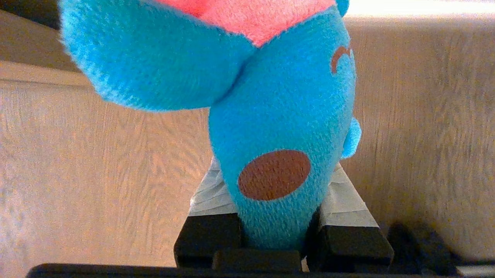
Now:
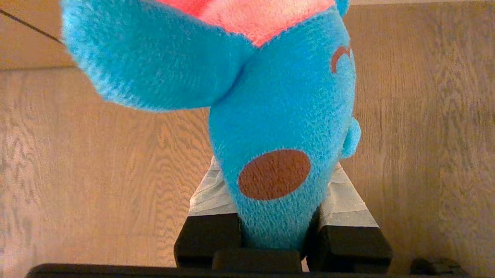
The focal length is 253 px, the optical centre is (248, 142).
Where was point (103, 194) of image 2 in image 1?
[97, 219]
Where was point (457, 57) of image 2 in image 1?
[458, 90]
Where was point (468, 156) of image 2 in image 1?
[454, 188]
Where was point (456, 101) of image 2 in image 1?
[451, 135]
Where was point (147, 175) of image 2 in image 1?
[141, 201]
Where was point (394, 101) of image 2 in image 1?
[391, 134]
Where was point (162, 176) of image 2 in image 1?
[156, 203]
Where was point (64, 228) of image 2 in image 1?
[60, 250]
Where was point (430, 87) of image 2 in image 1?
[428, 120]
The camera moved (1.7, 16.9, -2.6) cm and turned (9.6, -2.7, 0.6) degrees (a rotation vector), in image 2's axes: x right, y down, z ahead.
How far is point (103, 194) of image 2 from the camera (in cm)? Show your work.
Same point in image 1: (97, 219)
Lens distortion: small
With the camera's turn undone = (97, 219) rotated by (-9.6, 2.7, -0.6) degrees = (104, 267)
Parallax in y = 267 − 194 = 73 px
Pixels from centre = 267 − 142 = 125 px
Depth = (focal length × move down − pixels from centre × move ahead) / parallax = (253 × 16.9 − 125 × (-2.6)) / 73 = (4275.7 − (-325)) / 73 = 4600.7 / 73 = 63.0 cm
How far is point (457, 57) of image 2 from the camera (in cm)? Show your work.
Same point in image 1: (458, 90)
Lens distortion: small
With the camera's turn undone = (458, 90) rotated by (-9.6, 2.7, -0.6) degrees = (474, 130)
Parallax in y = 130 − 57 = 73 px
Pixels from centre = 130 − 142 = -12 px
Depth = (focal length × move down − pixels from centre × move ahead) / parallax = (253 × 16.9 − (-12) × (-2.6)) / 73 = (4275.7 − 31.2) / 73 = 4244.5 / 73 = 58.1 cm
